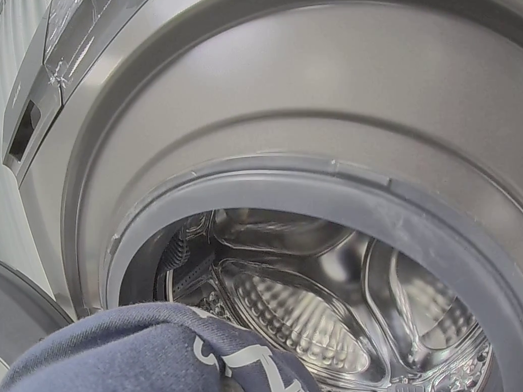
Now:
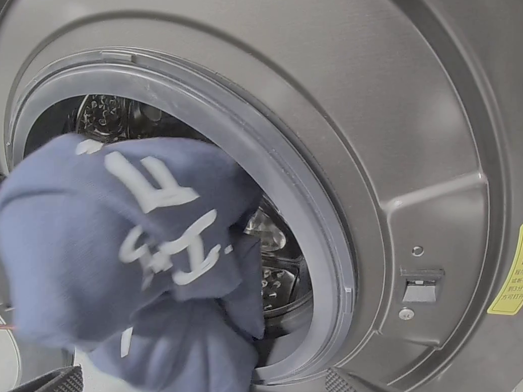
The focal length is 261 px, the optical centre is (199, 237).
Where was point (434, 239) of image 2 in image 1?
moved
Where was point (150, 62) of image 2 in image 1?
[412, 194]
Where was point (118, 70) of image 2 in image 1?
[357, 191]
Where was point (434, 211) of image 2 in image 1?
moved
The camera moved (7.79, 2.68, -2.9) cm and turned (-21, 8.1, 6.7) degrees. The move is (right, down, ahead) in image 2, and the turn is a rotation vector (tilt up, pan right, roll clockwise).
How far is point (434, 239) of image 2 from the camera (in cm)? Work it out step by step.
Match in image 1: it moved, so can't triangulate
Depth: about 8.7 cm
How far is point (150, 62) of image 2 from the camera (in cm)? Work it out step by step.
Match in image 1: (412, 194)
Lens distortion: too large to triangulate
Depth: about 10.0 cm
